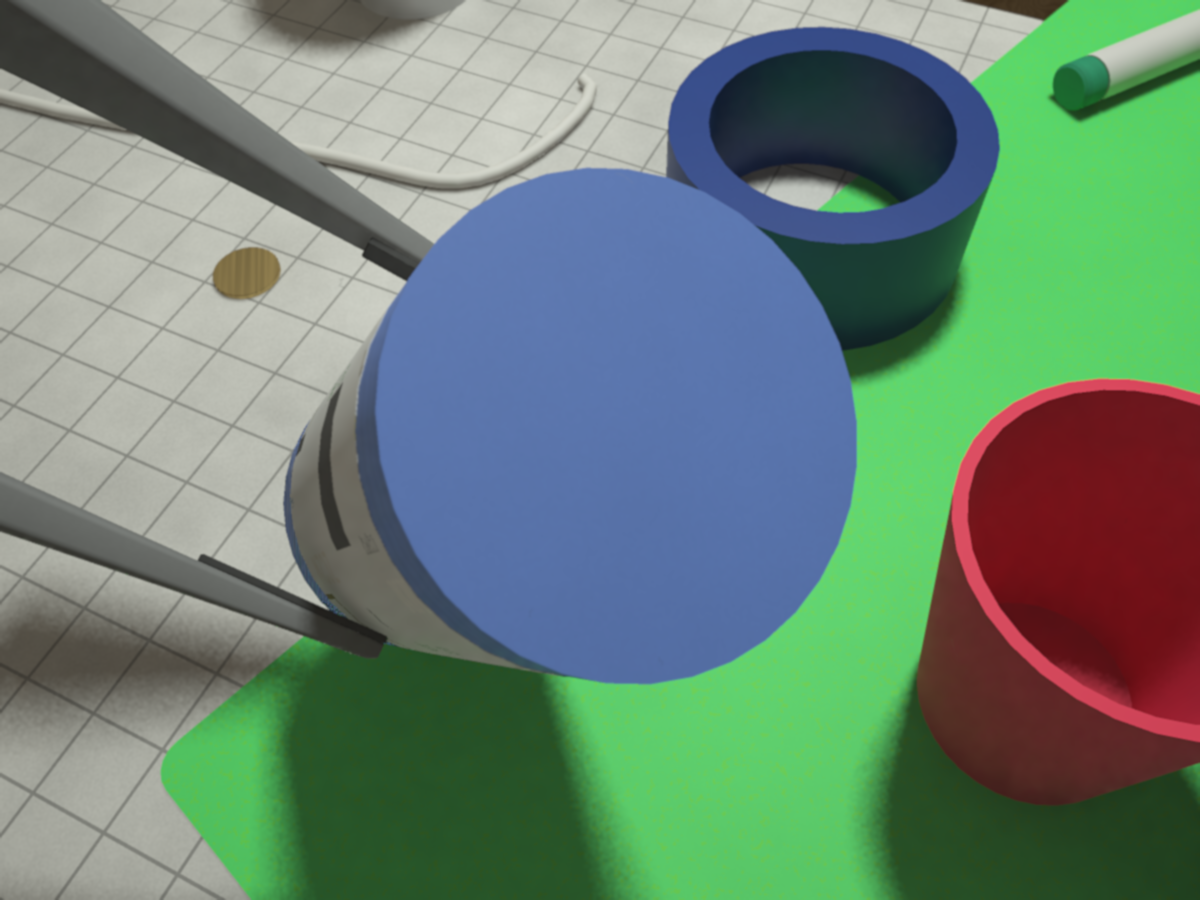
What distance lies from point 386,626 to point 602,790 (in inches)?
4.09

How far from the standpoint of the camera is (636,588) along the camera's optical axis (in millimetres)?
129

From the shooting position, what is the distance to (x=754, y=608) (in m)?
0.135

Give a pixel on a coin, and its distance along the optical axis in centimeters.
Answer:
(246, 273), 35.9 centimeters

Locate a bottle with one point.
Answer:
(583,439)

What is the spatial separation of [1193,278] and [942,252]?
0.337 ft

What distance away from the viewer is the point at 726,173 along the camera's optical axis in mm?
314

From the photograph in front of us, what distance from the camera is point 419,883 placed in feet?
0.818

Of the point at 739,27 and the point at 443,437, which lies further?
the point at 739,27

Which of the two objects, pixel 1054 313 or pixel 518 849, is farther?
pixel 1054 313

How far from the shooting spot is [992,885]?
0.808 feet

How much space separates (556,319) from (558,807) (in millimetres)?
165

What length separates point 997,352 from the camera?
1.098 feet

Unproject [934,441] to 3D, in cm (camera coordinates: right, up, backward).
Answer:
(10.1, 0.3, -31.6)

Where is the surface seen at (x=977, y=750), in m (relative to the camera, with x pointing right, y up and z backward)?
(0.087, -0.069, -0.242)

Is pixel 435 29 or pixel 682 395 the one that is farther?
pixel 435 29

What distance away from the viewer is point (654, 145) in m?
0.394

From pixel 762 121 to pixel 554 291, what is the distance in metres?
0.261

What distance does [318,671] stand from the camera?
280mm
